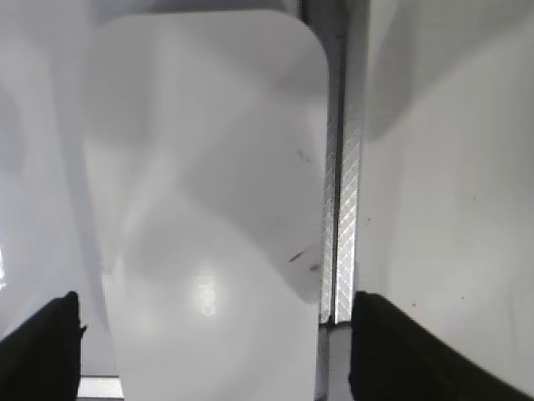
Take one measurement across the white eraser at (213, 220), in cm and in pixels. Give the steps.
Real span ≈ 5.9 cm
Edge pixels: (95, 217), (321, 223)
Span in the image = sqrt((321 - 95)^2 + (223 - 217)^2) = 226 px
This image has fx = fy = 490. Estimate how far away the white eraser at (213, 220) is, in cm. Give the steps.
Distance from the camera = focal length * real span / span in the image = 490 * 5.9 / 226 = 12.8 cm
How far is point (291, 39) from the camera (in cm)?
11.5
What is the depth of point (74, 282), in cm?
18.0
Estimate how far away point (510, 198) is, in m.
0.160
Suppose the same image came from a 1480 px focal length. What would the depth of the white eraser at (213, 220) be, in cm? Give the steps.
Distance from the camera = focal length * real span / span in the image = 1480 * 5.9 / 226 = 38.6 cm
